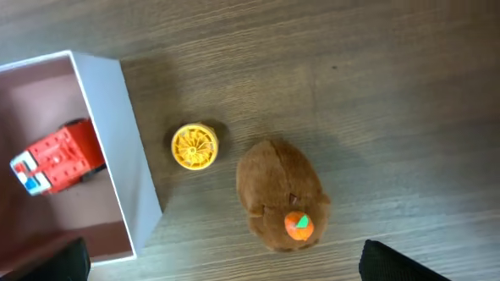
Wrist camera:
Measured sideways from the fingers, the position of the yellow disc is 3.7cm to the left.
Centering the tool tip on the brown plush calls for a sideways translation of 4.6cm to the right.
